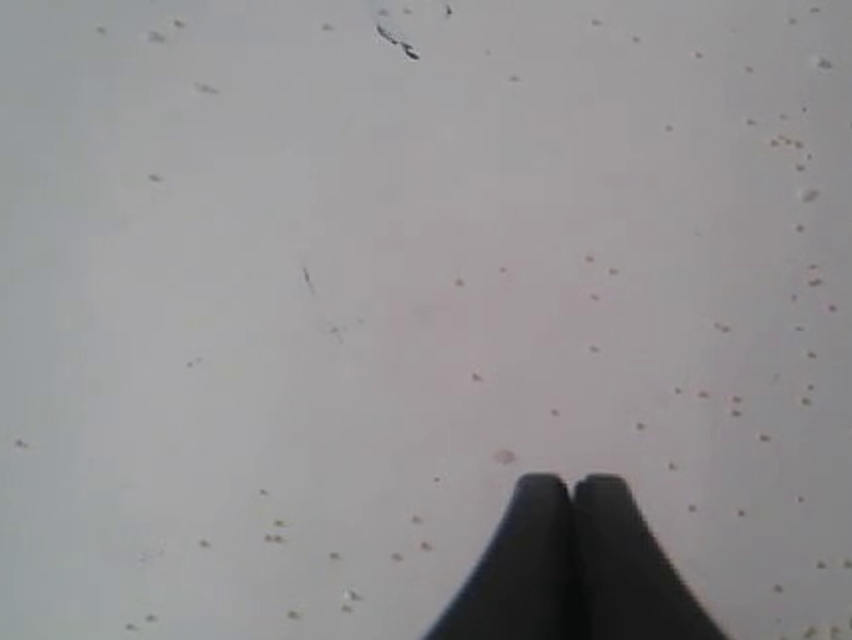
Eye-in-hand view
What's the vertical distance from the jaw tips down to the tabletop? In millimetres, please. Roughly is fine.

About 141 mm

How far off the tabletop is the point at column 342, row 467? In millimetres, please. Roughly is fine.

About 0 mm

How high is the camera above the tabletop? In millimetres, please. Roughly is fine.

About 263 mm

